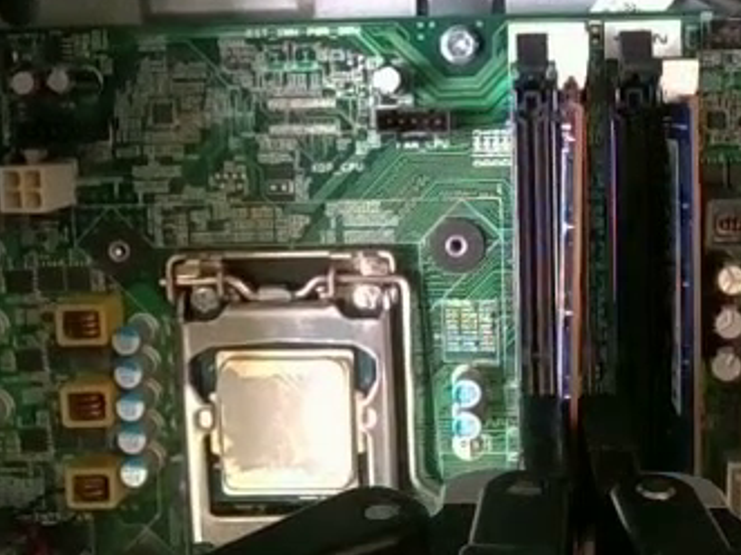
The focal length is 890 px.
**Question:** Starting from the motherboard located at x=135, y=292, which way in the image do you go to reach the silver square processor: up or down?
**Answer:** Down

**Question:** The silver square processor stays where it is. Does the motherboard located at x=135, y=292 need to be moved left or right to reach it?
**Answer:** Right

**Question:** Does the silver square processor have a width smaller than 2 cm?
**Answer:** No

